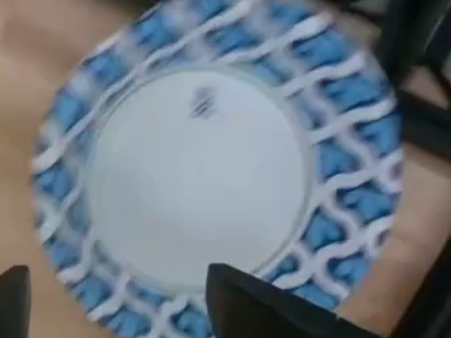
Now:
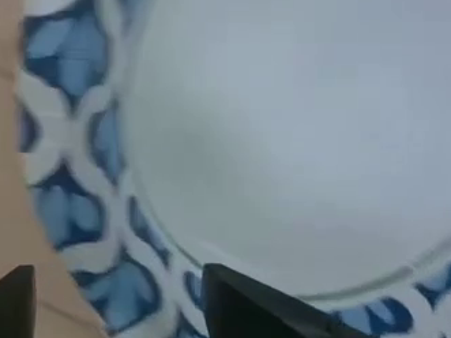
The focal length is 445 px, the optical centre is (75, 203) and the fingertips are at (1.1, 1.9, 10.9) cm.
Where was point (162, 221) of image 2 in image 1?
[110, 250]
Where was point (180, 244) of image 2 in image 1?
[121, 260]
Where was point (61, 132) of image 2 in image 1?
[55, 218]
